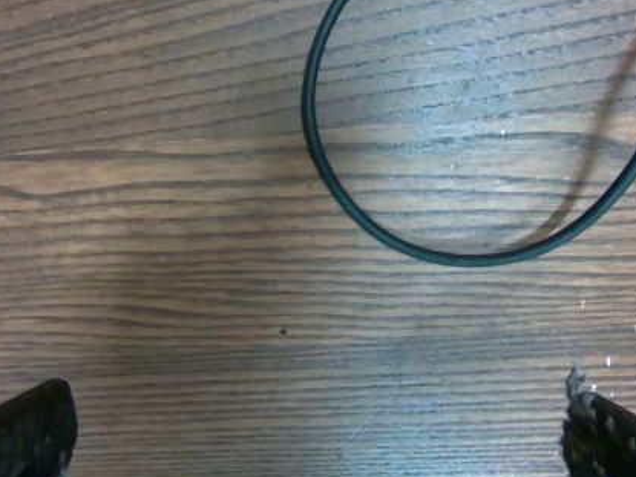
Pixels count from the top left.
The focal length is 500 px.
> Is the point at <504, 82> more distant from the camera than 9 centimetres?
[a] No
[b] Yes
[b] Yes
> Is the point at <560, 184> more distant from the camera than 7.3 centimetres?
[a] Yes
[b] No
[a] Yes
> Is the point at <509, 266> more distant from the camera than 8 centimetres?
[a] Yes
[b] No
[a] Yes
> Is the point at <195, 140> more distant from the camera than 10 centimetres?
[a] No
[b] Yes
[b] Yes
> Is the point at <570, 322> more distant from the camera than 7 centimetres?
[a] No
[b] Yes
[b] Yes
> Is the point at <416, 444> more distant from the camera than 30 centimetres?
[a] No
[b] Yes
[a] No
